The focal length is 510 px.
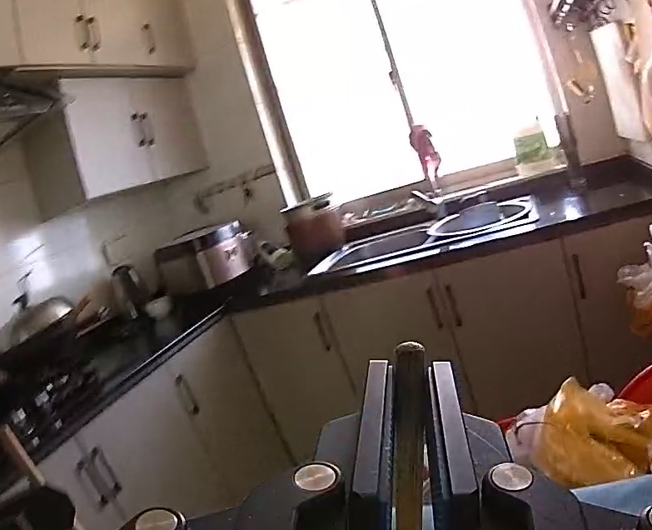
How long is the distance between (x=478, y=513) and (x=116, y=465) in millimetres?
1297

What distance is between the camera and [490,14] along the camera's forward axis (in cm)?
172.2

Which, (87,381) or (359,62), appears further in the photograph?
(359,62)

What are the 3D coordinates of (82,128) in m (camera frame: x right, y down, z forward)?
(-0.846, -0.448, 1.570)

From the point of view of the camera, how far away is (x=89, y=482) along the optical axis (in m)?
1.052

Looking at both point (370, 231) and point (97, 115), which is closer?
point (97, 115)

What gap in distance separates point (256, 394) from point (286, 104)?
1.213 m

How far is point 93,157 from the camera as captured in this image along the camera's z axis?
5.253 feet

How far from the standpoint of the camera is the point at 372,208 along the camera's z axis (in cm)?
212.7

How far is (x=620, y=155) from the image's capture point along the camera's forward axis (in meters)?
1.559

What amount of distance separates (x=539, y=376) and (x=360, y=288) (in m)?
0.599

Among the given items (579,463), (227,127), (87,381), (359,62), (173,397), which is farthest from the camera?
(227,127)

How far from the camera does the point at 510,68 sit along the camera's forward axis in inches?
69.28

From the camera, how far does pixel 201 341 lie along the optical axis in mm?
1578

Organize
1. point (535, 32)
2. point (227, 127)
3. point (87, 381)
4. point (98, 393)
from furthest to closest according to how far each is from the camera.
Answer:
1. point (227, 127)
2. point (535, 32)
3. point (87, 381)
4. point (98, 393)

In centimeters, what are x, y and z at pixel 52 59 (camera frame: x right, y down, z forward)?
(-89.2, -62.6, 136.2)

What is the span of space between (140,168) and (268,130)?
1.885 ft

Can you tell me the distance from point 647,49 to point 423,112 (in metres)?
1.223

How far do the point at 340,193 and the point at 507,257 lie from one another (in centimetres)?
99.2

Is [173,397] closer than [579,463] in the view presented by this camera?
No

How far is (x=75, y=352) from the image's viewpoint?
1388 mm

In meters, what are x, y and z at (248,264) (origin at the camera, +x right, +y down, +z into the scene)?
(-0.277, 0.000, 1.813)

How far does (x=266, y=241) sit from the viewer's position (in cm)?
221.5
